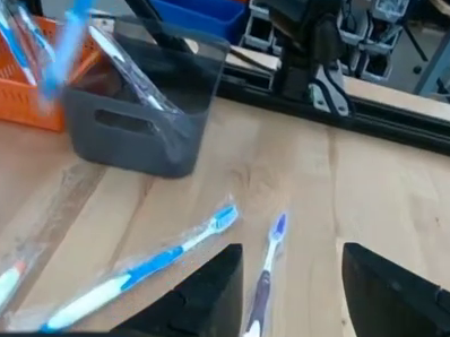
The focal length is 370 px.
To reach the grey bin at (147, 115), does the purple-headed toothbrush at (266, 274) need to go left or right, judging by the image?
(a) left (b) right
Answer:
a
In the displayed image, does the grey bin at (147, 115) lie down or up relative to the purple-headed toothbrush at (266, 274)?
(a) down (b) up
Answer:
b
